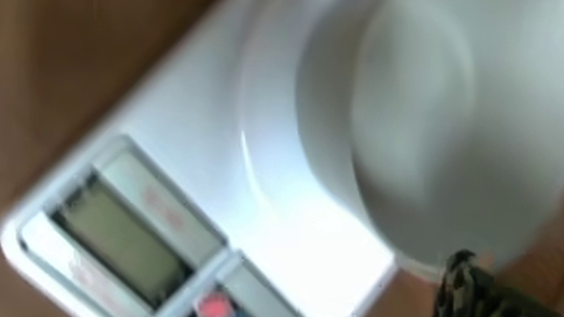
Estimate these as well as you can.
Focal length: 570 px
Prompt: Report the depth value at the scale located at <237, 177>. Tell me briefly.
Response: I'd say 23.1 centimetres.

Prompt: What's the z-distance of point <16, 270> from the camera? Tell me briefly.
Response: I'd say 21.2 centimetres.

Prompt: Looking at this photo, what's the depth of point <21, 83>? Tell me briefly.
Response: Roughly 19.9 centimetres from the viewpoint.

Prompt: Point <226, 240> is how far from the camera? Tell me briefly.
Response: Point <226, 240> sits about 23.7 centimetres away.

Prompt: distance camera point <6, 195>
Tell me briefly.
Response: It's about 20.4 centimetres away.

Prompt: Point <391, 140> or point <344, 88>: which one is nearer the camera? Tell me briefly.
Response: That would be point <344, 88>.

Prompt: Report the depth value at point <69, 230>. Tell me briefly.
Response: I'd estimate 20.4 centimetres.

